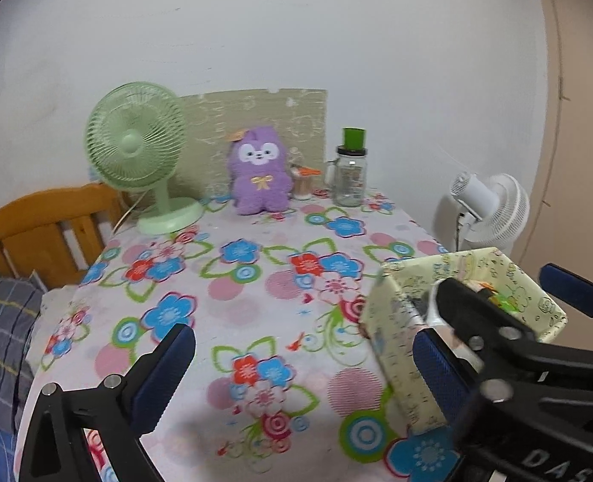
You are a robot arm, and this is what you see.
Of the two, the point at (493, 195) and the point at (232, 389), the one nearest the camera is the point at (232, 389).
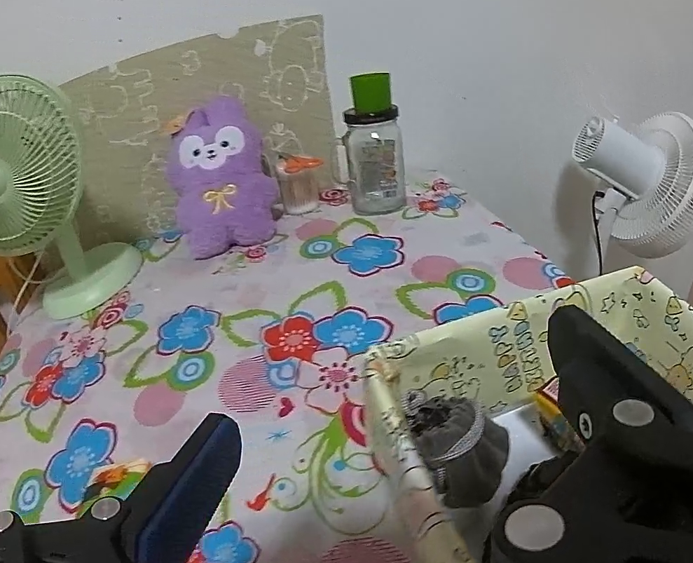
Of the two, the point at (143, 437) and the point at (270, 233), the one nearest the camera is the point at (143, 437).
